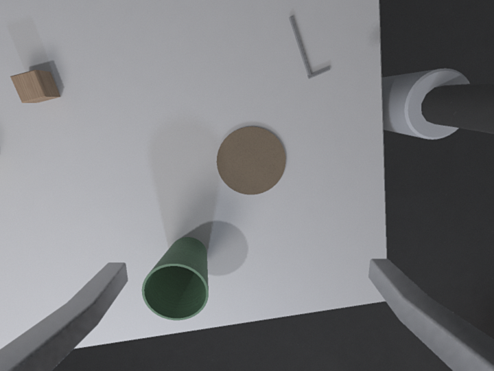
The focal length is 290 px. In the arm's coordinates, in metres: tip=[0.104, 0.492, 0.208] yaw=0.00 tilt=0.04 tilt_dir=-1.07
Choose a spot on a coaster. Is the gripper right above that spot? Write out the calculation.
Coaster: at (251, 160)
Going straight down, the gripper lands at: (242, 151)
Offset right in the image: about 0.012 m
Offset up in the image: about -0.012 m
Image right, in the arm's axes = (cos(yaw), sin(yaw)) = (cos(0.00), sin(0.00)) = (1.000, 0.000)
Image up, in the arm's axes = (-sin(yaw), cos(yaw)) = (0.000, 1.000)
Move = offset right * image right + offset up * image up = 0.012 * (1.000, 0.000) + (-0.012) * (0.000, 1.000) = (0.012, -0.012) m
Goal = tip + move = (0.104, 0.492) + (0.012, -0.012) = (0.116, 0.480) m
Distance to move = sqrt(0.012^2 + (-0.012)^2) = 0.017 m
Lined up (within 0.02 m)? 0.017 < 0.02, so yes
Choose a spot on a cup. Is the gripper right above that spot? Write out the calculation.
Cup: at (178, 282)
Going straight down, the gripper lands at: (242, 151)
Offset right in the image: about -0.099 m
Offset up in the image: about -0.188 m
Image right, in the arm's axes = (cos(yaw), sin(yaw)) = (cos(0.00), sin(0.00)) = (1.000, 0.000)
Image up, in the arm's axes = (-sin(yaw), cos(yaw)) = (0.000, 1.000)
Move = offset right * image right + offset up * image up = -0.099 * (1.000, 0.000) + (-0.188) * (0.000, 1.000) = (-0.099, -0.188) m
Goal = tip + move = (0.104, 0.492) + (-0.099, -0.188) = (0.005, 0.304) m
Distance to move = sqrt((-0.099)^2 + (-0.188)^2) = 0.212 m
Lined up (within 0.02 m)? 0.212 >= 0.02, so no
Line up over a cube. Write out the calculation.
Cube: at (35, 86)
Going straight down, the gripper lands at: (242, 151)
Offset right in the image: about -0.250 m
Offset up in the image: about 0.088 m
Image right, in the arm's axes = (cos(yaw), sin(yaw)) = (cos(0.00), sin(0.00)) = (1.000, 0.000)
Image up, in the arm's axes = (-sin(yaw), cos(yaw)) = (0.000, 1.000)
Move = offset right * image right + offset up * image up = -0.250 * (1.000, 0.000) + 0.088 * (0.000, 1.000) = (-0.250, 0.088) m
Goal = tip + move = (0.104, 0.492) + (-0.250, 0.088) = (-0.146, 0.580) m
Distance to move = sqrt((-0.250)^2 + 0.088^2) = 0.265 m
Already lined up (within 0.02 m)? 0.265 >= 0.02, so no
